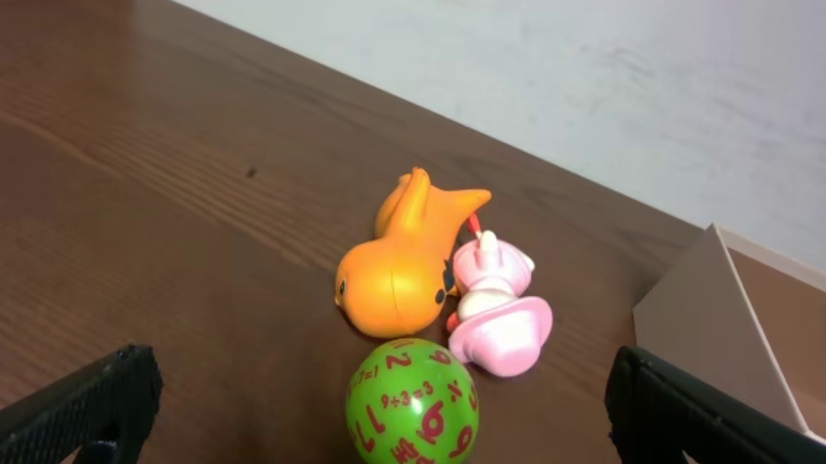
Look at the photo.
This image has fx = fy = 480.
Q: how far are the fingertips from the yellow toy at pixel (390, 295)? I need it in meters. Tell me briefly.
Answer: My estimate: 0.181 m.
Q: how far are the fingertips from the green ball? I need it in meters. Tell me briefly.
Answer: My estimate: 0.132 m.
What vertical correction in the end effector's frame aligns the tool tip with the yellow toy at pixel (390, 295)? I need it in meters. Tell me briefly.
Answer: Move the gripper 0.096 m down.
